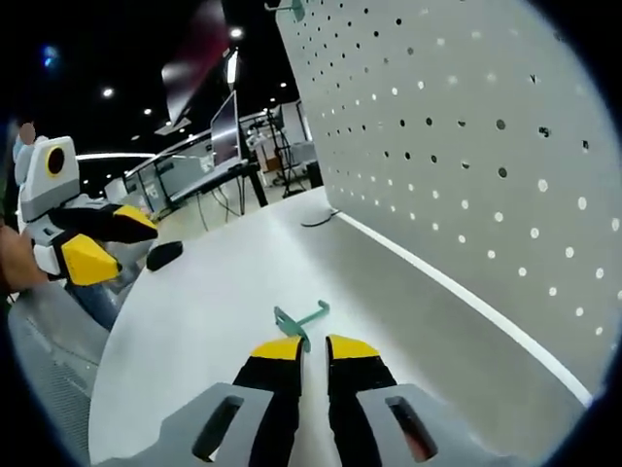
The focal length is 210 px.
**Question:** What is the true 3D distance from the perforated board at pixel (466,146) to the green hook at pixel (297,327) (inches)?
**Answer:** The real-world distance between the perforated board at pixel (466,146) and the green hook at pixel (297,327) is approximately 6.1 in.

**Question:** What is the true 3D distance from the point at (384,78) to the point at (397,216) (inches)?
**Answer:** The real-world distance between the point at (384,78) and the point at (397,216) is approximately 4.9 in.

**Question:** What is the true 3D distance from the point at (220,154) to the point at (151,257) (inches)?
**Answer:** The real-world distance between the point at (220,154) and the point at (151,257) is approximately 20.6 in.

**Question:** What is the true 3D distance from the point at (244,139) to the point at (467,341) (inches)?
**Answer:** The real-world distance between the point at (244,139) and the point at (467,341) is approximately 28.4 in.

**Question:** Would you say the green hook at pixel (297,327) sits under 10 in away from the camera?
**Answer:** yes

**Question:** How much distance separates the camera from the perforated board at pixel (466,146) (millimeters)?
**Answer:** The camera sees the perforated board at pixel (466,146) at a depth of 84 mm.

